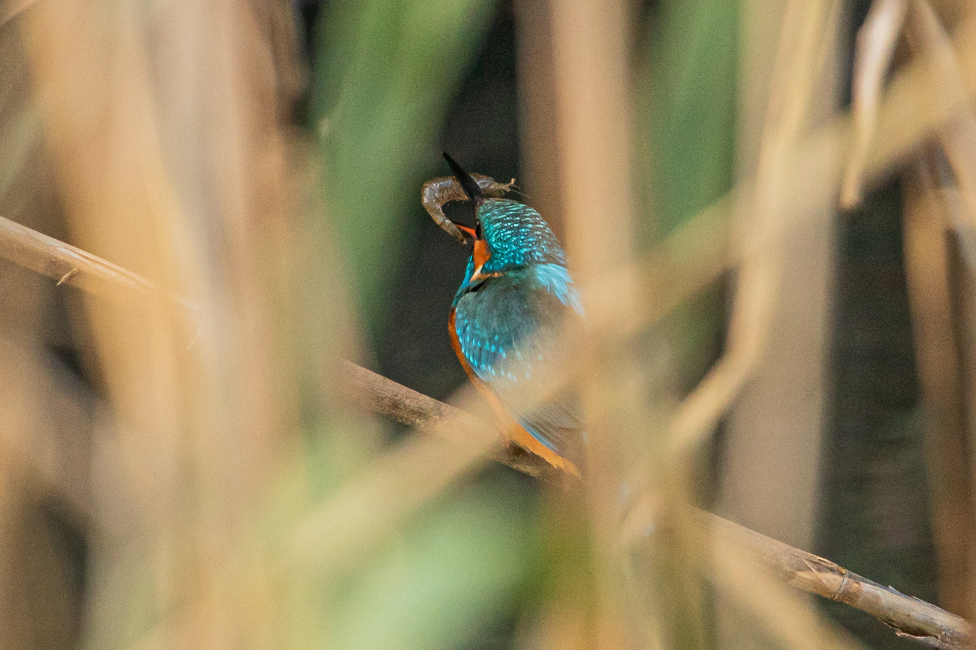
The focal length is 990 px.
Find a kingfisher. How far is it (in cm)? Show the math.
Pixel: (509, 311)
Endpoints: (445, 153), (553, 466)
Apparent size = √((553 − 445)² + (466 − 153)²) = 331 px
Actual size ≈ 13.7 cm
Distance from the camera = focal length × actual size ÷ apparent size = 990 × 13.7 ÷ 331 = 41.0 cm
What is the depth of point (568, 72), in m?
0.204
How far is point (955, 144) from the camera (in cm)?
21.7
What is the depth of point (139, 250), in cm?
21.2
